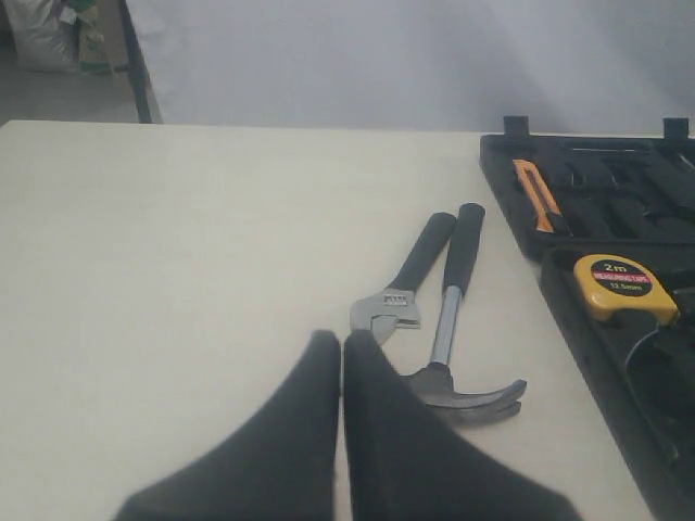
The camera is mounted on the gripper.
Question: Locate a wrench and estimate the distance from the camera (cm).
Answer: <408, 278>, 39.7 cm

